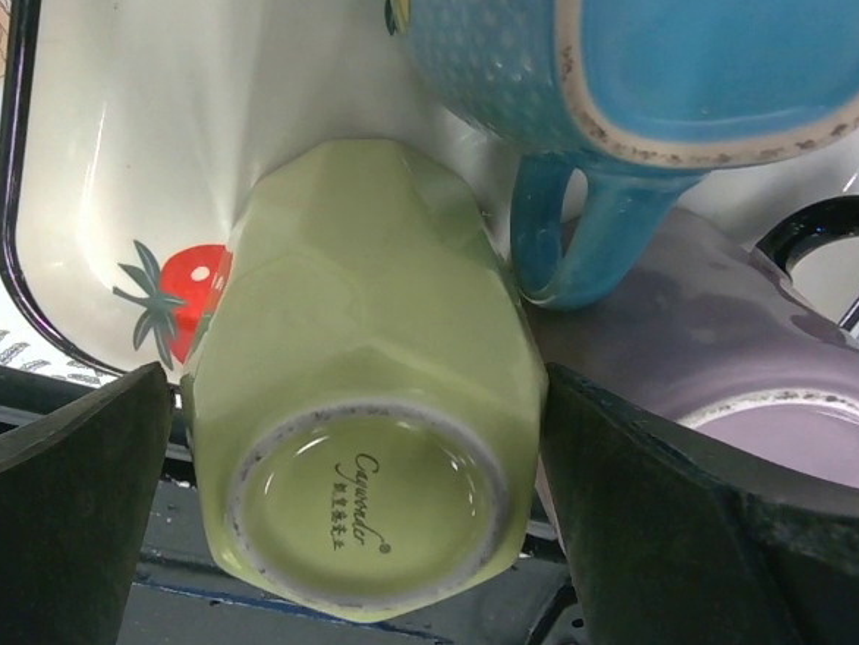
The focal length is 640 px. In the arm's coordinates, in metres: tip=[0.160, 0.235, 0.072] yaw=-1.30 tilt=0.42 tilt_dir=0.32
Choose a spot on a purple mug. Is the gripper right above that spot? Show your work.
Purple mug: pixel (707, 343)
Where the gripper would land: (350, 378)
Gap right in the picture ≈ 0.077 m
Gap up in the picture ≈ 0.014 m
Picture right, in the arm's axes = (cos(yaw), sin(yaw)) = (cos(-1.30), sin(-1.30)) = (0.267, -0.964)
Picture up, in the arm's axes = (-sin(yaw), cos(yaw)) = (0.964, 0.267)
Move = gap right × picture right + gap up × picture up = 0.077 × (0.267, -0.964) + 0.014 × (0.964, 0.267) = (0.034, -0.070) m
Goal = tip + move = (0.160, 0.235) + (0.034, -0.070) = (0.194, 0.165) m
Length of the move = √(0.034² + (-0.070)²) = 0.078 m
Lined up (within 0.02 m)? 0.078 ≥ 0.02, so no
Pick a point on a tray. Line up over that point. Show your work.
Tray: pixel (207, 54)
Where the gripper would land: (350, 378)
Gap right in the picture ≈ -0.042 m
Gap up in the picture ≈ 0.066 m
Picture right, in the arm's axes = (cos(yaw), sin(yaw)) = (cos(-1.30), sin(-1.30)) = (0.267, -0.964)
Picture up, in the arm's axes = (-sin(yaw), cos(yaw)) = (0.964, 0.267)
Move = gap right × picture right + gap up × picture up = -0.042 × (0.267, -0.964) + 0.066 × (0.964, 0.267) = (0.052, 0.058) m
Goal = tip + move = (0.160, 0.235) + (0.052, 0.058) = (0.212, 0.293) m
Length of the move = √(0.052² + 0.058²) = 0.078 m
Lined up before moving (within 0.02 m)? 0.078 ≥ 0.02, so no
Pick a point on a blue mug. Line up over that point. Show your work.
Blue mug: pixel (660, 59)
Where the gripper would land: (350, 378)
Gap right in the picture ≈ 0.042 m
Gap up in the picture ≈ 0.073 m
Picture right, in the arm's axes = (cos(yaw), sin(yaw)) = (cos(-1.30), sin(-1.30)) = (0.267, -0.964)
Picture up, in the arm's axes = (-sin(yaw), cos(yaw)) = (0.964, 0.267)
Move = gap right × picture right + gap up × picture up = 0.042 × (0.267, -0.964) + 0.073 × (0.964, 0.267) = (0.082, -0.021) m
Goal = tip + move = (0.160, 0.235) + (0.082, -0.021) = (0.242, 0.214) m
Length of the move = √(0.082² + (-0.021)²) = 0.085 m
Lined up before moving (within 0.02 m)? 0.085 ≥ 0.02, so no
